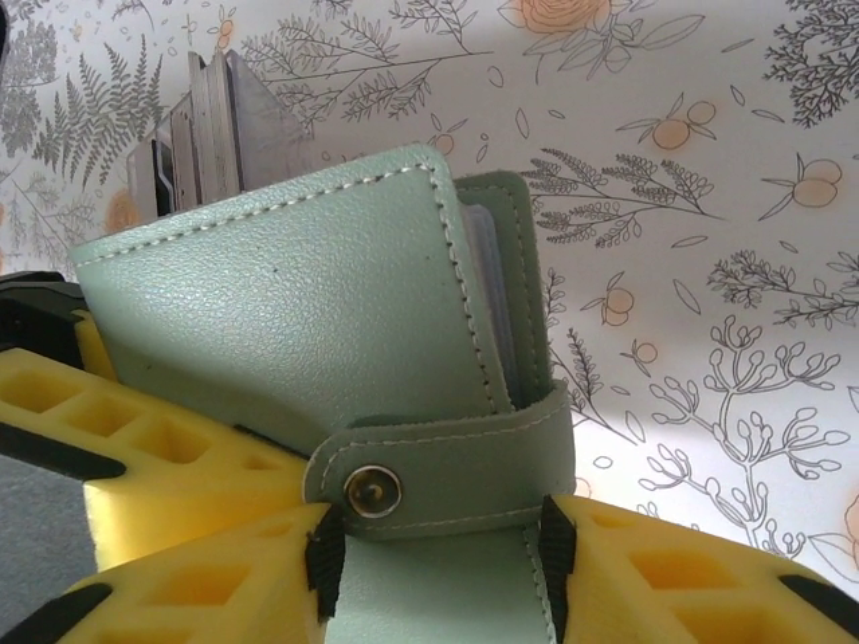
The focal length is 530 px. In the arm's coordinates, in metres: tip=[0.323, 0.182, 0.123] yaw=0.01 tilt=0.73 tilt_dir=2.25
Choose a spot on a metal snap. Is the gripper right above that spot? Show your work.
Metal snap: pixel (373, 494)
Where the gripper would land: (440, 521)
Gap right in the picture ≈ -0.006 m
Gap up in the picture ≈ 0.007 m
Picture right, in the arm's axes = (cos(yaw), sin(yaw)) = (cos(0.01), sin(0.01)) = (1.000, 0.010)
Picture up, in the arm's axes = (-sin(yaw), cos(yaw)) = (-0.010, 1.000)
Move = gap right × picture right + gap up × picture up = -0.006 × (1.000, 0.010) + 0.007 × (-0.010, 1.000) = (-0.006, 0.007) m
Target = tip + move = (0.323, 0.182) + (-0.006, 0.007) = (0.317, 0.189) m
Distance to move = √((-0.006)² + 0.007²) = 0.009 m
Lined up (within 0.02 m)? 0.009 < 0.02, so yes
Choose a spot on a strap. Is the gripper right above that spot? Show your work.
Strap: pixel (457, 470)
Where the gripper would land: (440, 521)
Gap right in the picture ≈ 0.007 m
Gap up in the picture ≈ 0.011 m
Picture right, in the arm's axes = (cos(yaw), sin(yaw)) = (cos(0.01), sin(0.01)) = (1.000, 0.010)
Picture up, in the arm's axes = (-sin(yaw), cos(yaw)) = (-0.010, 1.000)
Move = gap right × picture right + gap up × picture up = 0.007 × (1.000, 0.010) + 0.011 × (-0.010, 1.000) = (0.007, 0.011) m
Target = tip + move = (0.323, 0.182) + (0.007, 0.011) = (0.330, 0.193) m
Distance to move = √(0.007² + 0.011²) = 0.013 m
Lined up (within 0.02 m)? 0.013 < 0.02, so yes
